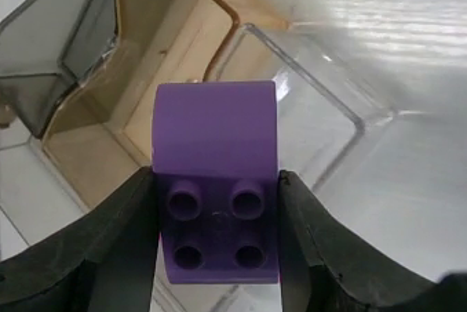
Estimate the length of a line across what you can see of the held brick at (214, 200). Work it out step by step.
Physical size ≈ 5.4 cm
Edges: (213, 82), (216, 283)
Size in pixels = √((216 − 213)² + (283 − 82)²) = 201 px
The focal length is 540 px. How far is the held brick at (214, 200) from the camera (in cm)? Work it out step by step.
Distance = focal length × physical size ÷ size in pixels = 540 × 5.4 ÷ 201 = 14.5 cm
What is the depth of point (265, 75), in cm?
31.3
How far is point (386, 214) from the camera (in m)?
0.30
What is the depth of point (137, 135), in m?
0.40
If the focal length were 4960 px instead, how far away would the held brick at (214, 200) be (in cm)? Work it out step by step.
Distance = focal length × physical size ÷ size in pixels = 4960 × 5.4 ÷ 201 = 133.3 cm
